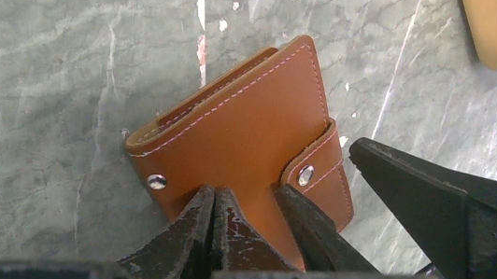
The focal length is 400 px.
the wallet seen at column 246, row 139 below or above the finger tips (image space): above
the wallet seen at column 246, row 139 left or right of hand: right
